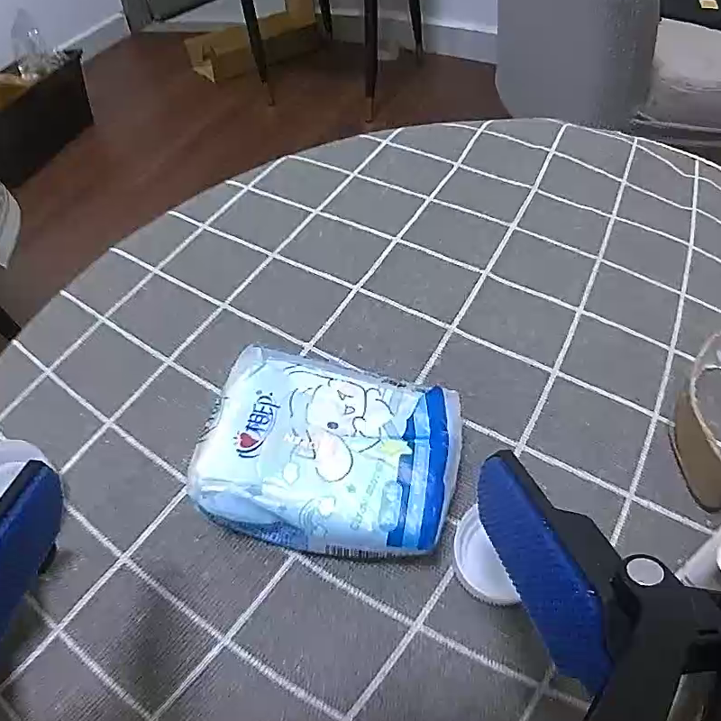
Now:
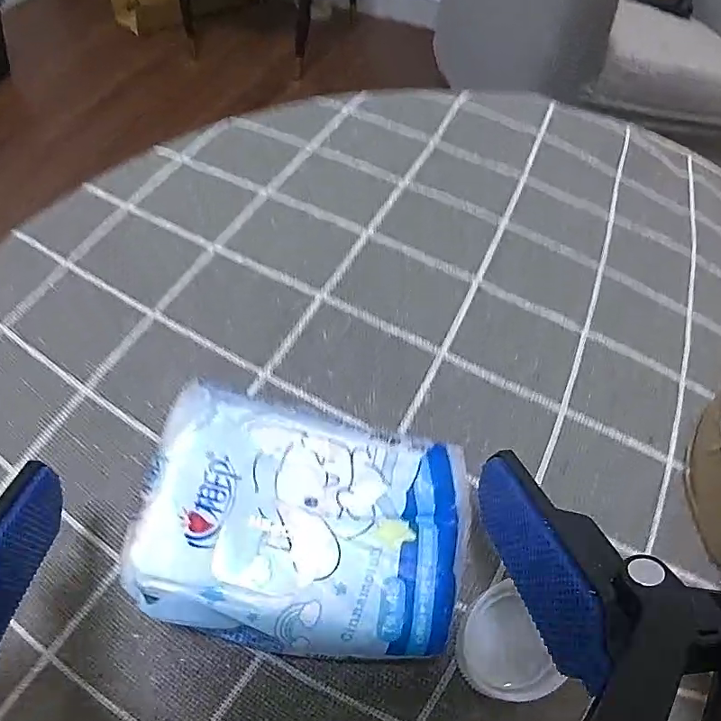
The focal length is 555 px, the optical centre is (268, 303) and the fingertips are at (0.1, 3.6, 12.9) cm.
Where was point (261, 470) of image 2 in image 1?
[295, 401]
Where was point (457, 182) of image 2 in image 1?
[476, 195]
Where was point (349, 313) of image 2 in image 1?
[377, 300]
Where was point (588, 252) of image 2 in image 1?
[588, 246]
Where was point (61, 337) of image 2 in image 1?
[149, 325]
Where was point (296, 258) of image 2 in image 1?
[338, 260]
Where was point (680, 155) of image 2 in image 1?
[689, 158]
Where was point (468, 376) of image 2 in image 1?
[473, 345]
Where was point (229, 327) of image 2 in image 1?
[282, 312]
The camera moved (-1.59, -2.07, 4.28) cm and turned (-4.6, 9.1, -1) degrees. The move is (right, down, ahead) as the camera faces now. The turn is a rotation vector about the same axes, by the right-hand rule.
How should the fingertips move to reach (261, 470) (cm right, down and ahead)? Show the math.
In image 1: (295, 401)
Lens distortion: small
Corrected for the turn = (295, 401) rotated by (4.6, -9.1, 1) degrees = (205, 356)
Shift in y = 356 - 470 = -114 px
Pixels from centre = 356 - 303 = 53 px
Depth = (focal length * move down - pixels from centre * move ahead) / shift = (555 * (-2.07) - 53 * 4.28) / (-114) = (-1148.85 - 226.84) / (-114) = -1375.69 / (-114) = 12.1 cm
Right of the camera = (x - centre x) * depth / focal length = (261 - 268) * 12.1 / 555 = -0.2 cm
Down from the camera = (y - centre y) * depth / focal length = (470 - 303) * 12.1 / 555 = 3.6 cm
From the fingertips = (right, down, depth) - fingertips = (-0.2, 3.6, 12.1) - (0.1, 3.6, 12.9) = (-0.3, 0.0, -0.8) cm
Would closing now pinch that exact spot? yes
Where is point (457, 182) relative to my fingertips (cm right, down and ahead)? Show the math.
In image 1: (476, 195)
Lens distortion: noticeable, but triangulation still works here
Corrected for the turn = (476, 195) rotated by (4.6, -9.1, 1) degrees = (385, 157)
Shift in x = 385 - 457 = -72 px
Pixels from centre = 385 - 268 = 117 px
Depth = (focal length * move right - pixels from centre * move ahead) / shift = (555 * (-1.59) - 117 * 4.28) / (-72) = (-882.45 - 500.76) / (-72) = -1383.21 / (-72) = 19.2 cm
Right of the camera ~ 6.9 cm
Down from the camera ~ -4.5 cm
From the fingertips = (right, down, depth) - fingertips = (6.9, -4.5, 19.2) - (0.1, 3.6, 12.9) = (6.8, -8.1, 6.3) cm
Would closing now pinch that exact spot? no
